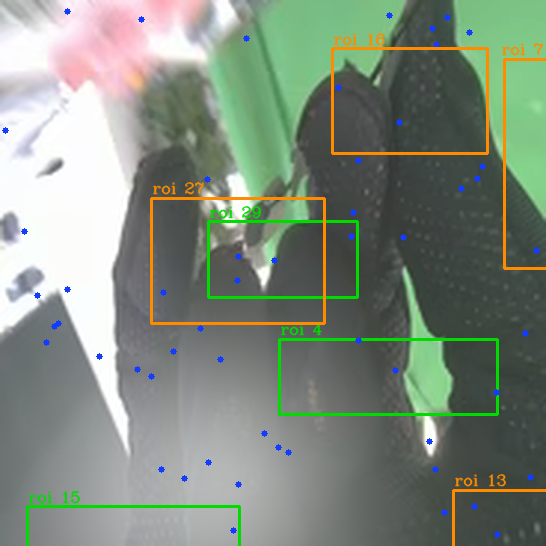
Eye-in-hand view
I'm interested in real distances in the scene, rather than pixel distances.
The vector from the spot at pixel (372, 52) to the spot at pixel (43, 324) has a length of 108.8 centimetres.
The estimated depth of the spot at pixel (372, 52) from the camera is 118.8 centimetres.
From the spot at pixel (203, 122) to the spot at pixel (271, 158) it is 170.9 centimetres.
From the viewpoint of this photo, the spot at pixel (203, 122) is 292.8 centimetres away.
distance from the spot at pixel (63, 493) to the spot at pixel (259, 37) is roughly 105.5 centimetres
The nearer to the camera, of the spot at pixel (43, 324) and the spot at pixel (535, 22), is the spot at pixel (43, 324).
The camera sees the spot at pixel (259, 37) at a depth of 130.8 centimetres.
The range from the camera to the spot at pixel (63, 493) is 68.2 centimetres.
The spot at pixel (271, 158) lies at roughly 139.7 centimetres from the camera.
